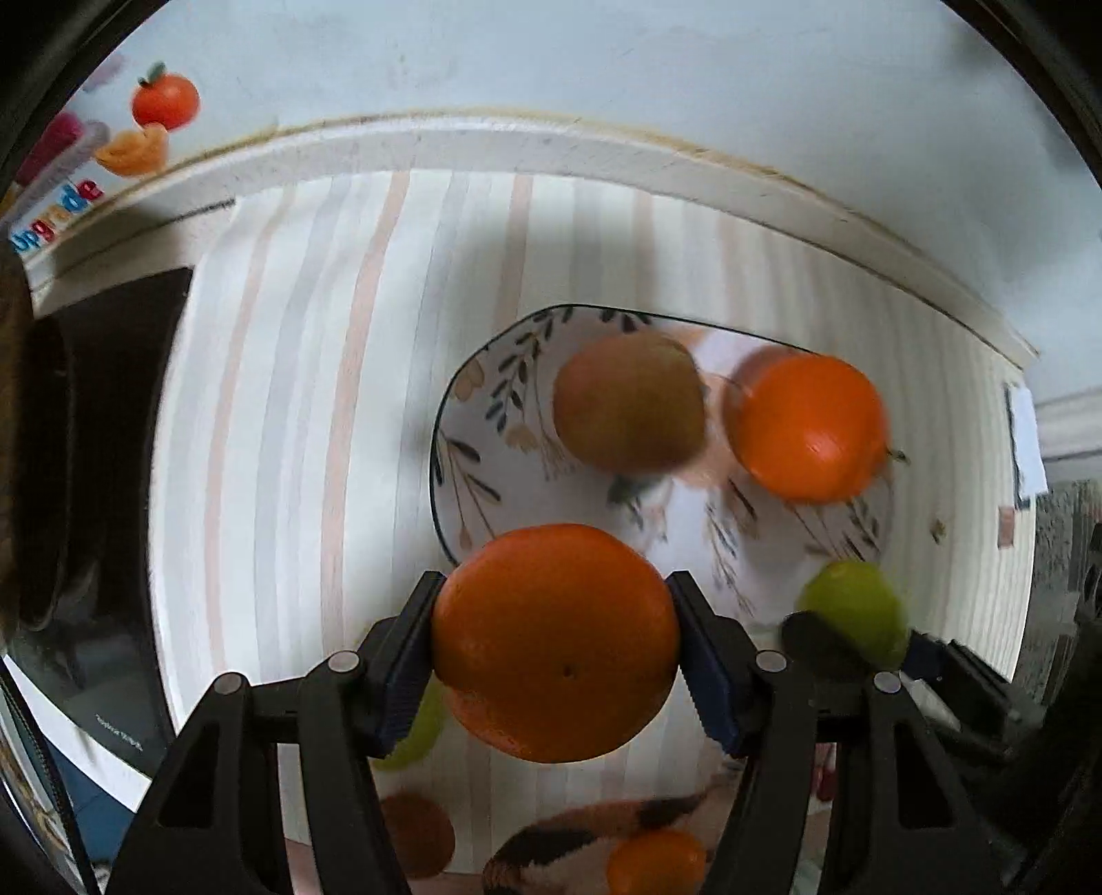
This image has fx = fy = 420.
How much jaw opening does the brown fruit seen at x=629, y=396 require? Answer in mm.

62

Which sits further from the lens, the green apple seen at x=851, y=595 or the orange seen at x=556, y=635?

green apple

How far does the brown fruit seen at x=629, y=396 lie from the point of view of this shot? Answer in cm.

16.0

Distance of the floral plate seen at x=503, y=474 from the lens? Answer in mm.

203

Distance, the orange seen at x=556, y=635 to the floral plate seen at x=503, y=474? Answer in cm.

12.9

